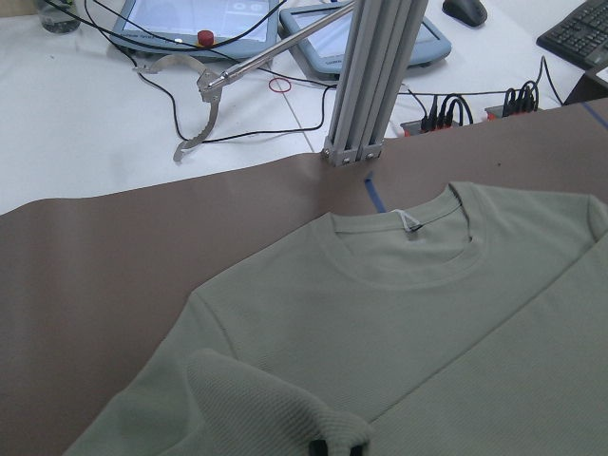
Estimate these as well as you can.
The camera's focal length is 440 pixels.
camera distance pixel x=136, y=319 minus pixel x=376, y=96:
-70 mm.
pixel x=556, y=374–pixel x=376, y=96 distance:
324 mm.
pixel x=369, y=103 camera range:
473 mm.
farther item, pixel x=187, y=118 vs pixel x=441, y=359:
Pixel x=187, y=118.
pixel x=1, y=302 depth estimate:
395 mm.
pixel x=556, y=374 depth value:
409 mm.
